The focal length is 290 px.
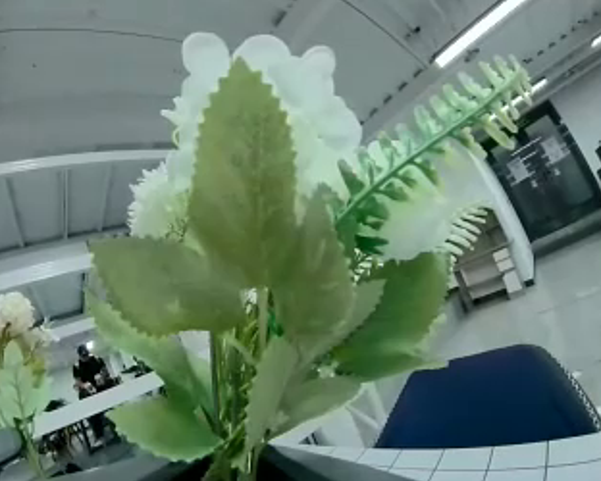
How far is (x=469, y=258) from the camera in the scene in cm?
417.0

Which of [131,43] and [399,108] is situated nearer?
[131,43]

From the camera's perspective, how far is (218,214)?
75 millimetres

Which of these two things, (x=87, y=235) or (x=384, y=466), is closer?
(x=384, y=466)

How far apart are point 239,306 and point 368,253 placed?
47 mm

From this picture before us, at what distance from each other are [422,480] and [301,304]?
0.388 meters

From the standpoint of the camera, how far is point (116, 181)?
1.112 meters

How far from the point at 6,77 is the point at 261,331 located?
2229mm

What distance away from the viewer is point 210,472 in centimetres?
6.6

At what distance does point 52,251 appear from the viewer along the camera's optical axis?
115.7 cm

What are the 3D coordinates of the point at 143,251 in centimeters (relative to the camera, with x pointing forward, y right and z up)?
(6.9, -4.0, -0.2)

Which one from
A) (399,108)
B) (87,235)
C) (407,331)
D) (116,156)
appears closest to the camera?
(407,331)

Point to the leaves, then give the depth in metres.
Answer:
[257,222], 0.077 metres

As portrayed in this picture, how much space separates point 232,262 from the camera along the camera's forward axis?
0.253ft

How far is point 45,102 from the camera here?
1407mm

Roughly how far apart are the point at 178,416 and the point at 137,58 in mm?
2301

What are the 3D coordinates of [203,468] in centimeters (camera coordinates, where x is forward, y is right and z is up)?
(6.7, -2.7, -6.9)

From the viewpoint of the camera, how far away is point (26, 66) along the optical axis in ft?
3.850
